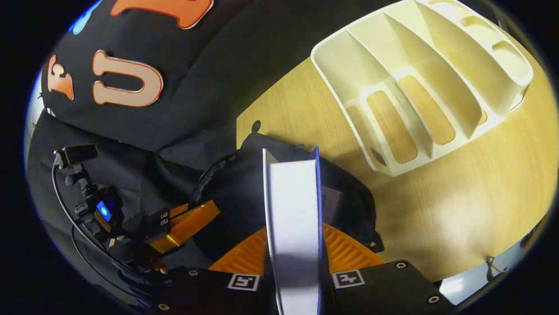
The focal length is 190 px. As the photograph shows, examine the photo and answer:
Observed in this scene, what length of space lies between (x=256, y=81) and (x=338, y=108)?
0.343 metres

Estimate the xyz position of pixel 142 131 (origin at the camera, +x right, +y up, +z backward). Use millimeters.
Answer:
(-647, 128, -673)

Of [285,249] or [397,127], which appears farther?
[397,127]

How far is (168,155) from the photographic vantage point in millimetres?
894

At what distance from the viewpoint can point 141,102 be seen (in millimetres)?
517

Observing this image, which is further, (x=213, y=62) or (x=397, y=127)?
(x=213, y=62)

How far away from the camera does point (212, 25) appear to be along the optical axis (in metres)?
0.319

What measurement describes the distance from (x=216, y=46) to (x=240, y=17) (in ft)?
0.383

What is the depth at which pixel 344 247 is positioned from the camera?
0.319ft

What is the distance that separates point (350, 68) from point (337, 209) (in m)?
0.301

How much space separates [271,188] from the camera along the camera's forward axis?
0.383 feet

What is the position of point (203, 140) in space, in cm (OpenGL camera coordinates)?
(-39.9, 9.9, -89.3)

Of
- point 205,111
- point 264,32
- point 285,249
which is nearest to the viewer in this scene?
point 285,249

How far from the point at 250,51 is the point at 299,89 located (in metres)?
0.205

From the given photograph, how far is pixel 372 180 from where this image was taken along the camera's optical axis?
0.314 meters

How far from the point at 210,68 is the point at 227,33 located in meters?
0.151

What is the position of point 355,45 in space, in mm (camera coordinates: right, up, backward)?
(127, 217, -236)

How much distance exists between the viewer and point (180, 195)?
2.724 ft

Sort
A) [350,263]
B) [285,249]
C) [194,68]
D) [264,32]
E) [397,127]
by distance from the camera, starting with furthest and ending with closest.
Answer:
1. [194,68]
2. [264,32]
3. [397,127]
4. [285,249]
5. [350,263]

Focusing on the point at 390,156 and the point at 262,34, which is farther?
the point at 262,34

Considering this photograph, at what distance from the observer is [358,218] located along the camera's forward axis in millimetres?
283

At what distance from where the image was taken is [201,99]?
611 mm
